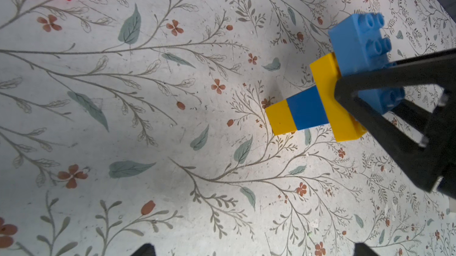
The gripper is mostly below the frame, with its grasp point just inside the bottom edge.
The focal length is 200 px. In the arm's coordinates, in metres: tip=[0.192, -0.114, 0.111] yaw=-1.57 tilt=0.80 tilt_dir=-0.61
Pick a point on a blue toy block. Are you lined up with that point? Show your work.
Blue toy block: at (360, 46)
Spot straight below the gripper: (194, 215)
Gap right in the picture ≈ 0.058 m
Gap up in the picture ≈ 0.103 m
Picture right, in the arm's axes = (cos(yaw), sin(yaw)) = (cos(-1.57), sin(-1.57)) = (0.001, -1.000)
Picture up, in the arm's axes = (-sin(yaw), cos(yaw)) = (1.000, 0.001)
Move = gap right · picture right + gap up · picture up = 0.058 · (0.001, -1.000) + 0.103 · (1.000, 0.001) = (0.103, -0.058) m
Goal = tip + move = (0.192, -0.114) + (0.103, -0.058) = (0.295, -0.172) m
Distance to move = √(0.103² + (-0.058)²) = 0.118 m
Lined up (within 0.02 m)? 0.118 ≥ 0.02, so no
